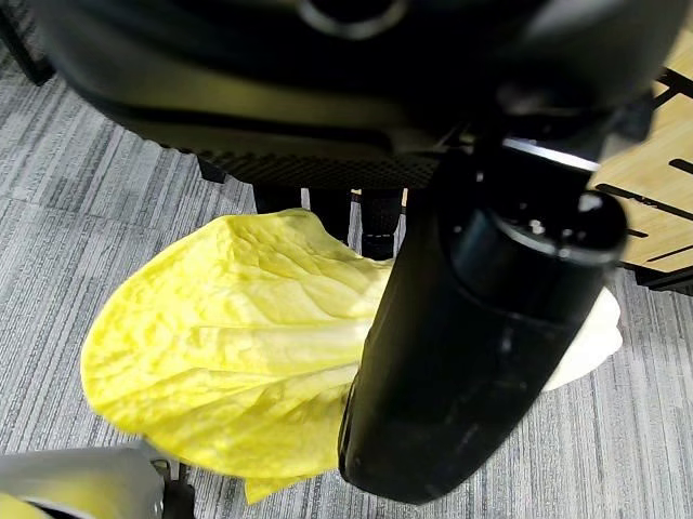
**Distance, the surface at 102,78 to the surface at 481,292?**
approximately 60mm

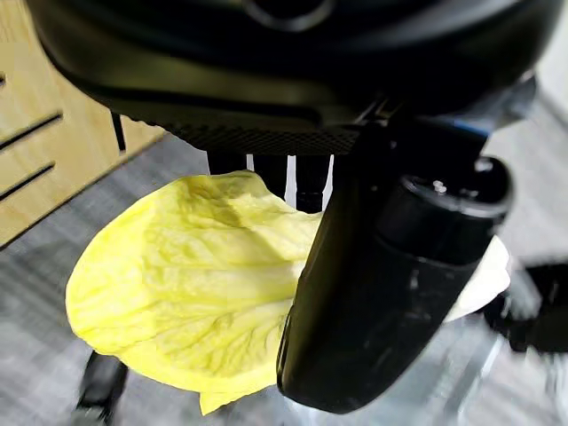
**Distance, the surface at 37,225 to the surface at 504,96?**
approximately 763mm

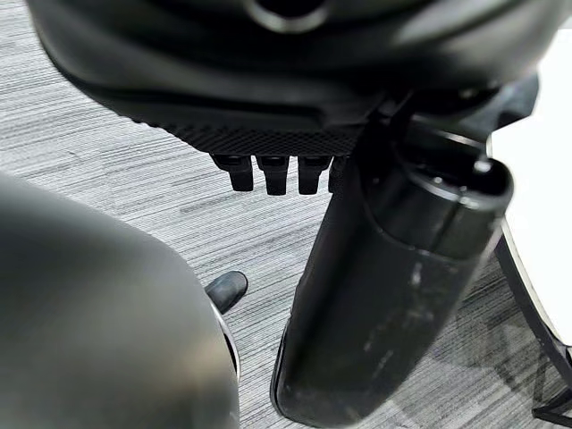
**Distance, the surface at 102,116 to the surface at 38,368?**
approximately 782mm

